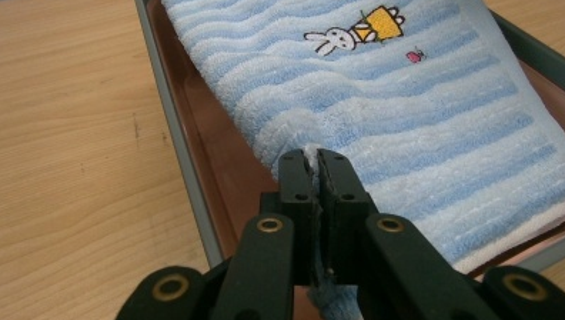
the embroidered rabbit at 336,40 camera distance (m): 0.17
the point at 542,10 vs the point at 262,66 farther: point at 542,10
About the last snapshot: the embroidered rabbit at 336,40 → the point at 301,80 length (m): 0.04
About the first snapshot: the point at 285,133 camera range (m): 0.12
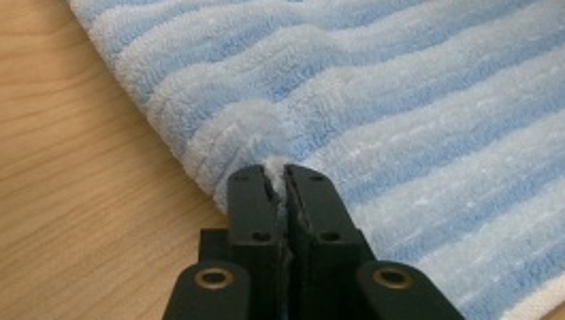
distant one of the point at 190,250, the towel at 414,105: towel at 414,105
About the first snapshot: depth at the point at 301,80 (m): 0.15
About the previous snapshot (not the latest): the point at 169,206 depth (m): 0.21
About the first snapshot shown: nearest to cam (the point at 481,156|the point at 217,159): point at 481,156
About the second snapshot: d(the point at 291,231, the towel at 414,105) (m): 0.08
